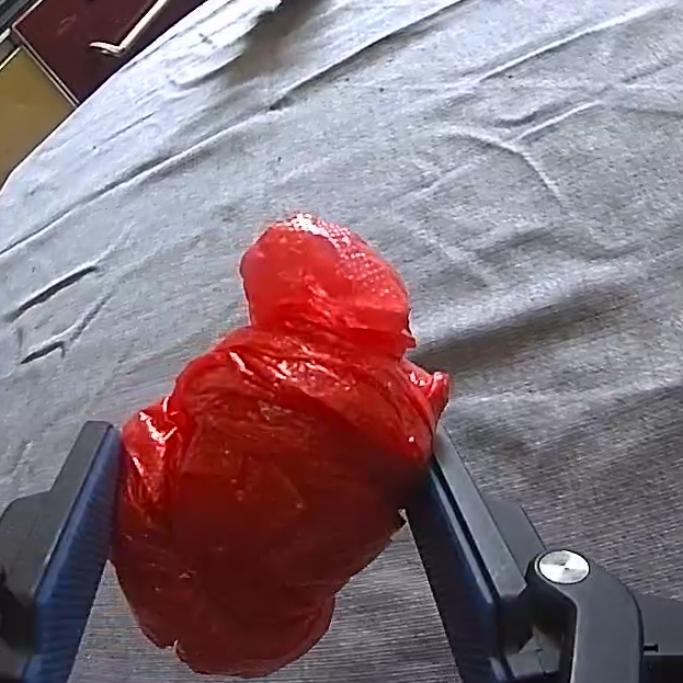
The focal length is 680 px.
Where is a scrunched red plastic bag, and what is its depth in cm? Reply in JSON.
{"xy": [284, 453], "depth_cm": 10.3}
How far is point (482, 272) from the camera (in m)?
0.27
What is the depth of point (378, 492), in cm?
10.3
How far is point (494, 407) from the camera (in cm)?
22.5
